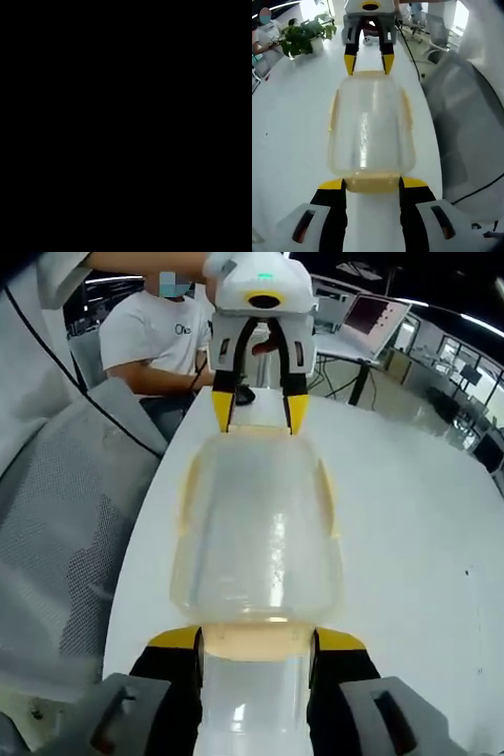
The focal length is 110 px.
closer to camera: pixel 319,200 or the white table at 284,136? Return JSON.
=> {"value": "pixel 319,200"}
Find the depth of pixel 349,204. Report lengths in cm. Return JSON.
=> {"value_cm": 19.3}
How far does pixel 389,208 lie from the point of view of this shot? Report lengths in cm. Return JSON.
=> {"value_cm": 19.0}
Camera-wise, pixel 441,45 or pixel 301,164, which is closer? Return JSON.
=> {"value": "pixel 301,164"}
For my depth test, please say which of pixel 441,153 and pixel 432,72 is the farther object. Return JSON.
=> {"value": "pixel 432,72"}
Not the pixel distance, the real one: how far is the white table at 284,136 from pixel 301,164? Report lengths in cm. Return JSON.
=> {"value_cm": 12.5}
